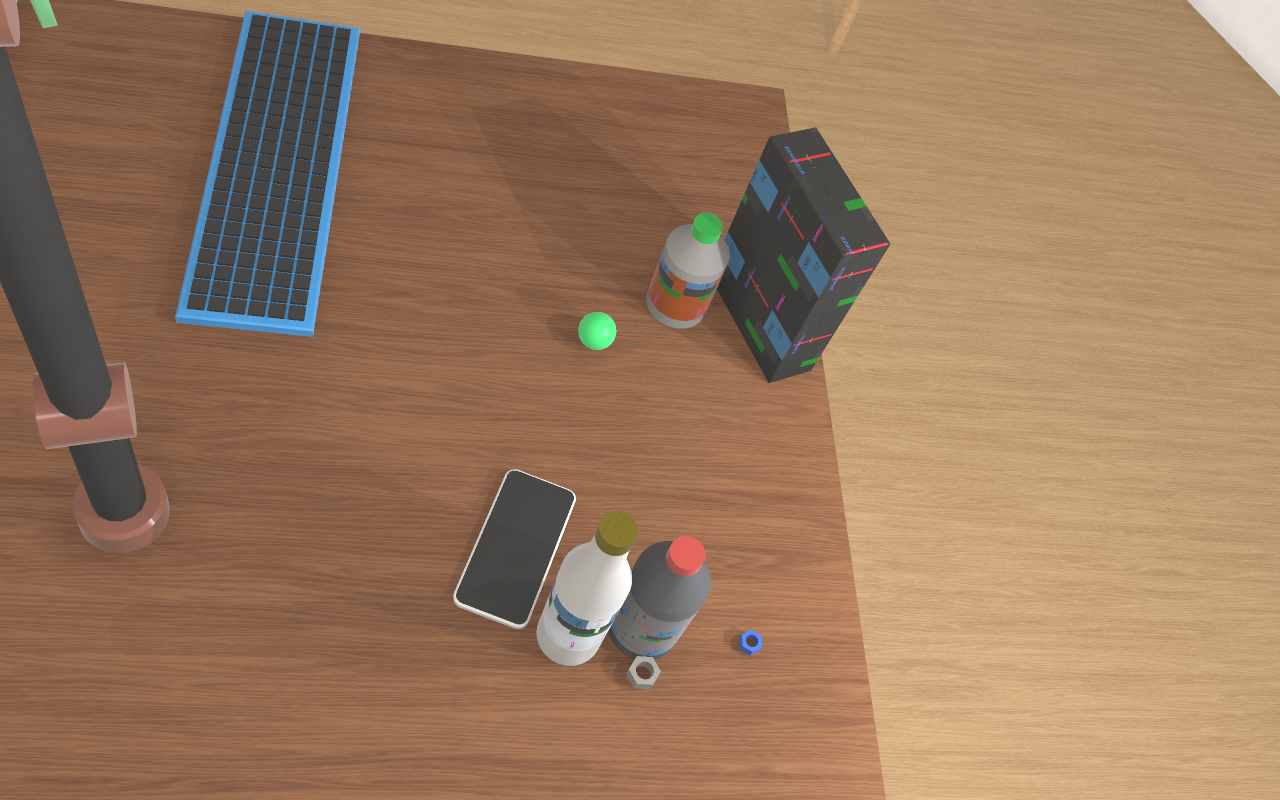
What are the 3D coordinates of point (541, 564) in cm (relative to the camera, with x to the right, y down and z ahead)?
(-9.2, 15.4, 110.7)

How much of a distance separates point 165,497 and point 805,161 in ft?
2.18

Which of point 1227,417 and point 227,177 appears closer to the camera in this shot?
point 227,177

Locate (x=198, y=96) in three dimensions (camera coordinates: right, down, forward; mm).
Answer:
(-489, -336, 1314)

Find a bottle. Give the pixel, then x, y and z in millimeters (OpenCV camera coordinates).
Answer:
(588,592), at (-41, 153, 944)

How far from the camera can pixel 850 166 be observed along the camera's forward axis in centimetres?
276.8

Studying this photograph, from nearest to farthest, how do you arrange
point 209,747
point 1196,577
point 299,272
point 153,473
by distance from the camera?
1. point 209,747
2. point 153,473
3. point 299,272
4. point 1196,577

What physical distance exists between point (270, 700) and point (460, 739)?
0.16 metres

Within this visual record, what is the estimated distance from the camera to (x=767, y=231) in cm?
119.9

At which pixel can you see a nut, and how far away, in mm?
[649, 666], 1079 mm

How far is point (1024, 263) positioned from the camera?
2727mm

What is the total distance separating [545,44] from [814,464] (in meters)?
1.81

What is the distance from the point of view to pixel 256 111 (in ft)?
4.26

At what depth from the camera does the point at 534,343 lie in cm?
124.1

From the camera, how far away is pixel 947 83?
117.93 inches

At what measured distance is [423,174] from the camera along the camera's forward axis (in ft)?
4.35

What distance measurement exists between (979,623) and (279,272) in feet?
5.02

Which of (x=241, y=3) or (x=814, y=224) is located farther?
(x=241, y=3)

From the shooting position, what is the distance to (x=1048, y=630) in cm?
224.3
